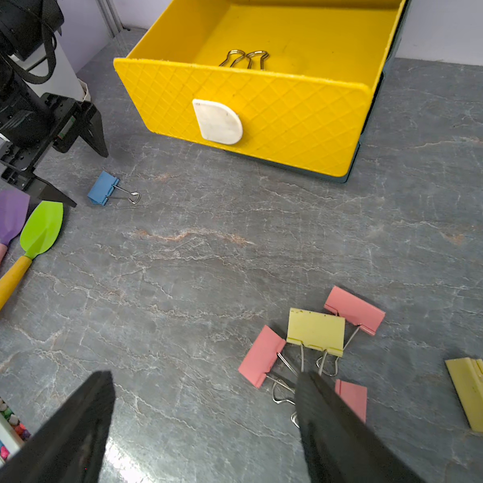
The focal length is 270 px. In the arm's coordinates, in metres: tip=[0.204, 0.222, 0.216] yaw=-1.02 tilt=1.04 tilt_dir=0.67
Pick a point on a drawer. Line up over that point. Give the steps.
Drawer: pixel (300, 104)
Going straight down, the gripper lands at: (245, 409)
Gap right in the picture ≈ 0.059 m
Gap up in the picture ≈ 0.144 m
Picture right, in the arm's axes = (cos(yaw), sin(yaw)) = (cos(-1.02), sin(-1.02)) = (0.523, -0.852)
Picture up, in the arm's axes = (-sin(yaw), cos(yaw)) = (0.852, 0.523)
Move = gap right × picture right + gap up × picture up = 0.059 × (0.523, -0.852) + 0.144 × (0.852, 0.523) = (0.154, 0.025) m
New position = tip + move = (0.204, 0.222) + (0.154, 0.025) = (0.358, 0.247) m
Distance to move = √(0.154² + 0.025²) = 0.156 m
Lined up before the move (within 0.02 m)? 0.156 ≥ 0.02, so no
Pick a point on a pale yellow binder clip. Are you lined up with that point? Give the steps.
Pale yellow binder clip: pixel (477, 391)
Going straight down, the gripper lands at: (245, 409)
Gap right in the picture ≈ 0.194 m
Gap up in the picture ≈ 0.011 m
Picture right, in the arm's axes = (cos(yaw), sin(yaw)) = (cos(-1.02), sin(-1.02)) = (0.523, -0.852)
Picture up, in the arm's axes = (-sin(yaw), cos(yaw)) = (0.852, 0.523)
Move = gap right × picture right + gap up × picture up = 0.194 × (0.523, -0.852) + 0.011 × (0.852, 0.523) = (0.111, -0.160) m
New position = tip + move = (0.204, 0.222) + (0.111, -0.160) = (0.315, 0.062) m
Distance to move = √(0.111² + (-0.160)²) = 0.195 m
Lined up (within 0.02 m)? 0.195 ≥ 0.02, so no
